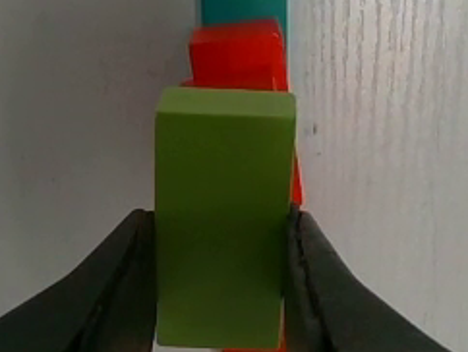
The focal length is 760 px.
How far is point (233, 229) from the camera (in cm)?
13.9
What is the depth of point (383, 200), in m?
0.25
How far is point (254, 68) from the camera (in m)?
0.20
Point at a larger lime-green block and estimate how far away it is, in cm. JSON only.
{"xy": [223, 140], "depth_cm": 13.2}
